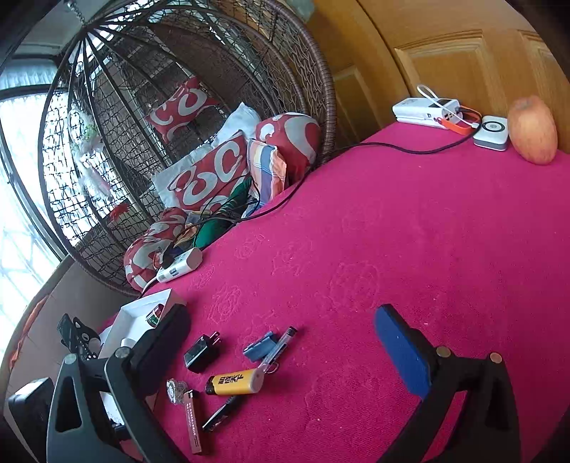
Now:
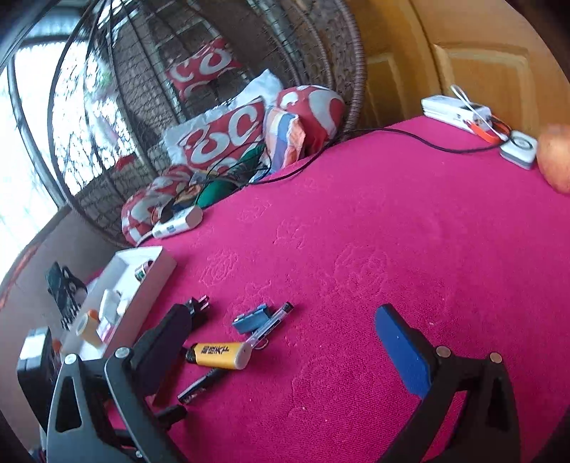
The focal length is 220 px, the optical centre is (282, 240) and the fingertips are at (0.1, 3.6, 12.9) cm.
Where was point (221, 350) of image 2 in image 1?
[236, 378]
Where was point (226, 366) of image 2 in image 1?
[242, 392]
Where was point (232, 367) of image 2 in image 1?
[248, 391]
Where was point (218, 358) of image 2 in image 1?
[234, 386]
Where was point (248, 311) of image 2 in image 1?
[256, 340]
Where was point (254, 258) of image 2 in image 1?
[256, 290]
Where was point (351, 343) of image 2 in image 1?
[354, 355]
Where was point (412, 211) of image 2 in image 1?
[396, 221]
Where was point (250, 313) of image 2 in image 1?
[259, 342]
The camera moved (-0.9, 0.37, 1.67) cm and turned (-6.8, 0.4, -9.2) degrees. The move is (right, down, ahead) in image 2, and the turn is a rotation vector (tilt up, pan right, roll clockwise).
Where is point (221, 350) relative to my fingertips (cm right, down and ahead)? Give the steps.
Same point in image 1: (236, 378)
Lens distortion: too large to triangulate
Estimated depth ≈ 15.8 cm
Right of the camera ≈ -4.9 cm
Down from the camera ≈ 8.9 cm
Offset = (right, down, depth) - fingertips = (-4.9, 8.9, 15.8) - (0.1, 3.6, 12.9) = (-5.0, 5.3, 2.9) cm
Between the fingers? no
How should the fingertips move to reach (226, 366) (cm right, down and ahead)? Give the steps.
Same point in image 1: (242, 392)
Lens distortion: too large to triangulate
Estimated depth ≈ 15.0 cm
Right of the camera ≈ -4.5 cm
Down from the camera ≈ 10.0 cm
Offset = (right, down, depth) - fingertips = (-4.5, 10.0, 15.0) - (0.1, 3.6, 12.9) = (-4.6, 6.4, 2.1) cm
Between the fingers? no
